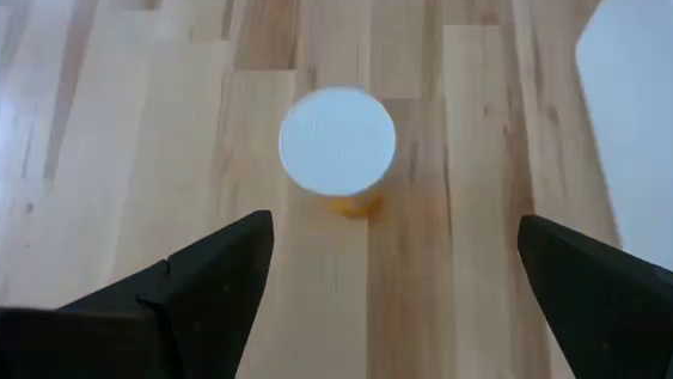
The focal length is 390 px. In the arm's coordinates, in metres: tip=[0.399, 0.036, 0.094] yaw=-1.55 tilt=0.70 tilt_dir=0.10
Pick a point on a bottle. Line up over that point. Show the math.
Bottle: pixel (337, 150)
Where the gripper would land: (400, 266)
Error right in the picture ≈ -0.023 m
Error up in the picture ≈ 0.037 m
Picture right, in the arm's axes = (cos(yaw), sin(yaw)) = (cos(-1.55), sin(-1.55)) = (0.021, -1.000)
Picture up, in the arm's axes = (-sin(yaw), cos(yaw)) = (1.000, 0.021)
Move = error right · picture right + error up · picture up = -0.023 · (0.021, -1.000) + 0.037 · (1.000, 0.021) = (0.037, 0.024) m
New position = tip + move = (0.399, 0.036) + (0.037, 0.024) = (0.436, 0.060) m
Distance to move = √(0.037² + 0.024²) = 0.044 m
Lined up before moving (within 0.02 m)? 0.044 ≥ 0.02, so no
